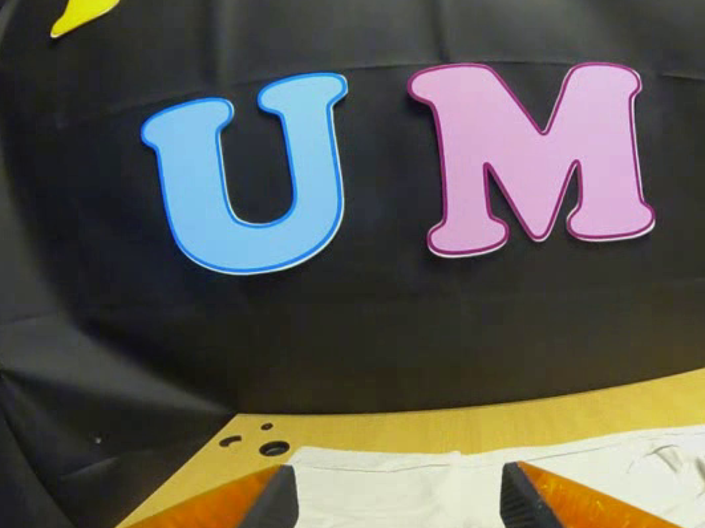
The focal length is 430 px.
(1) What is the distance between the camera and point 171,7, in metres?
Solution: 0.572 m
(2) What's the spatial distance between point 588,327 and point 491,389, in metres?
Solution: 0.207 m
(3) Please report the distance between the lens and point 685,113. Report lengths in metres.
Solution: 0.468 m
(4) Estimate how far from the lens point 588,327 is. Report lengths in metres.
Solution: 0.600 m
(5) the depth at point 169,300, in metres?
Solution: 0.699 m
